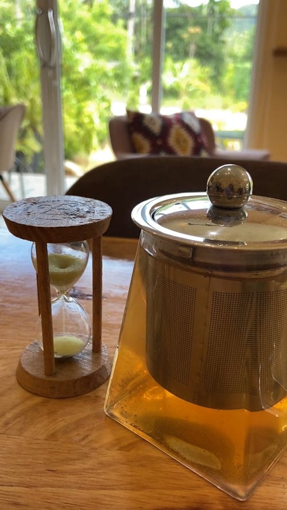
Q1. How far is the glass bulb of hourglass near (63, 303) from me, looking through this camera in centimeters?
A1. 39.8 centimeters

Q2. Estimate the distance that separates the hourglass near (63, 312) and the hourglass bottom disc near (65, 373). In centimeters, please.
A2. 3.8 centimeters

